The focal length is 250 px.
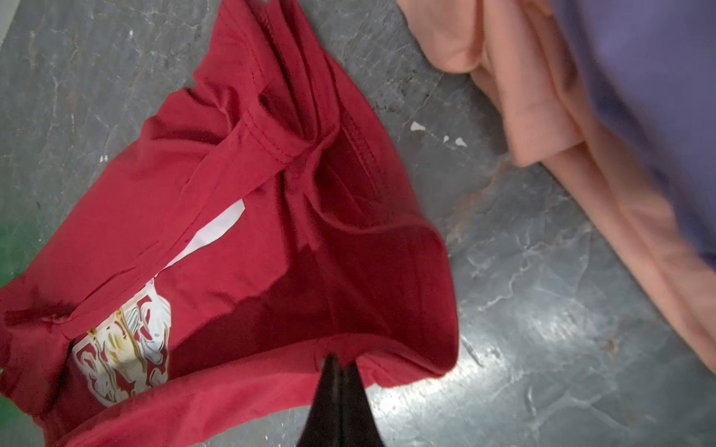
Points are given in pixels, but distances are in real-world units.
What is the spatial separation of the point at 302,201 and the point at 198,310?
127mm

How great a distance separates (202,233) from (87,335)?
0.21m

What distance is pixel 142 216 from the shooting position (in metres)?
0.21

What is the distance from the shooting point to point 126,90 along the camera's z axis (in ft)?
0.73

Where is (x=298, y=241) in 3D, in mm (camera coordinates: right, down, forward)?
(-29, 11, 166)

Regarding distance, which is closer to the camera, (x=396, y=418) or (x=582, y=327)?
(x=582, y=327)

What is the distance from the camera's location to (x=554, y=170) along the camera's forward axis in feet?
0.38

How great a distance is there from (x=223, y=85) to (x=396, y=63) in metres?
0.12

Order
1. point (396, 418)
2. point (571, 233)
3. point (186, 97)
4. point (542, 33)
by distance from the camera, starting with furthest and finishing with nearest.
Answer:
1. point (186, 97)
2. point (396, 418)
3. point (571, 233)
4. point (542, 33)

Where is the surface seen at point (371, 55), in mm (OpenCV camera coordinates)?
(17, -93, 147)

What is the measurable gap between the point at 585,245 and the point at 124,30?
1.189 feet

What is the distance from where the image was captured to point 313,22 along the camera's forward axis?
0.520 ft

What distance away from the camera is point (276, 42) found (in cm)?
15.5

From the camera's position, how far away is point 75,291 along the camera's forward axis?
0.26 metres

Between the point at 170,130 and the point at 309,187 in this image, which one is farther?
the point at 170,130

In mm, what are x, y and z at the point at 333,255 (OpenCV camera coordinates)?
(-5, 18, 153)

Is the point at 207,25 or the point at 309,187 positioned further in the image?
the point at 207,25

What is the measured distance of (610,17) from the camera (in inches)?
2.85

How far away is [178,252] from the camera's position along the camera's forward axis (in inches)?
8.04

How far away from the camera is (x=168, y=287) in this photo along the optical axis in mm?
211

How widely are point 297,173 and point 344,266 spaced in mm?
62

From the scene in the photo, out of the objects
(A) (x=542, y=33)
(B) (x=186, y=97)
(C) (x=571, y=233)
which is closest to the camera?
(A) (x=542, y=33)

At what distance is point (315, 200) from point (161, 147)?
0.433 ft
